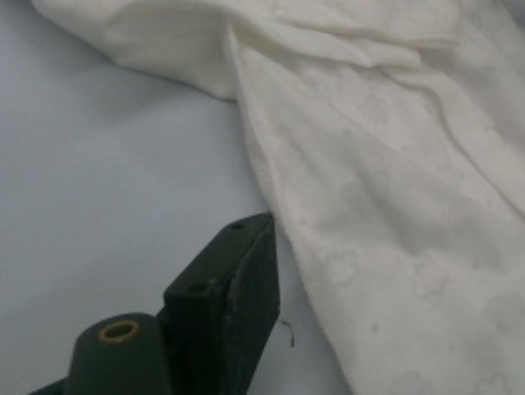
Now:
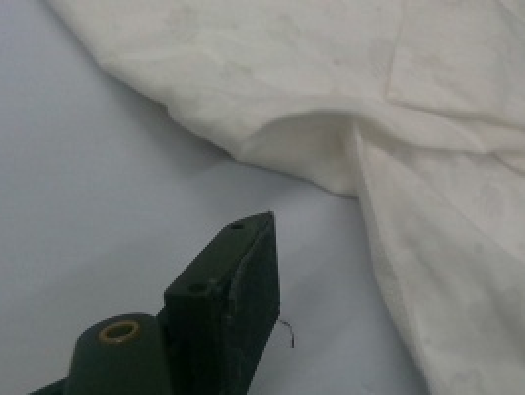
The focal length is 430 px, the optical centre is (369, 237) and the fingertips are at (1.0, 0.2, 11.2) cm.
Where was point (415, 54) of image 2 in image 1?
out of view
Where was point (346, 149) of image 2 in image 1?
[223, 50]
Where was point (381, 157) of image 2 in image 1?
[258, 58]
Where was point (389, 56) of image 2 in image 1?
out of view
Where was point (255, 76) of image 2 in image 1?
out of view
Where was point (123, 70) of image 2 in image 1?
out of view
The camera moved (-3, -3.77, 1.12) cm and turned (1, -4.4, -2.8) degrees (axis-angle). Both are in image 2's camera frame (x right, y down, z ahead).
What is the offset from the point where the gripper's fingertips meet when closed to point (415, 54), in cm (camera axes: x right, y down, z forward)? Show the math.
In image 1: out of view, so can't triangulate
Depth by eye ≈ 19.3 cm
Right of the camera = (x - centre x) · depth / focal length = (415 - 369) · 19.3 / 430 = 2.1 cm
Down from the camera = (y - centre y) · depth / focal length = (54 - 237) · 19.3 / 430 = -8.2 cm
Offset = (right, down, depth) - fingertips = (2.1, -8.2, 19.3) - (1.0, 0.2, 11.2) = (1.1, -8.4, 8.1) cm
Between the fingers? no
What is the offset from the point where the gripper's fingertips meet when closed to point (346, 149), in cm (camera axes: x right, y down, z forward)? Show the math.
In image 1: (223, 50)
Lens distortion: small
Corrected for the turn = (223, 50) rotated by (-1, 4.4, 2.8) degrees = (269, 57)
Parallax in y = 57 - 149 = -92 px
Pixels from centre = 57 - 237 = -180 px
Depth = (focal length · move down - pixels from centre · move ahead) / parallax = (430 · (-3.77) - (-180) · 1.12) / (-92) = (-1621.1 - (-201.6)) / (-92) = -1419.5 / (-92) = 15.4 cm
Right of the camera = (x - centre x) · depth / focal length = (346 - 369) · 15.4 / 430 = -0.8 cm
Down from the camera = (y - centre y) · depth / focal length = (149 - 237) · 15.4 / 430 = -3.2 cm
Offset = (right, down, depth) - fingertips = (-0.8, -3.2, 15.4) - (1.0, 0.2, 11.2) = (-1.8, -3.4, 4.2) cm
Between the fingers? no
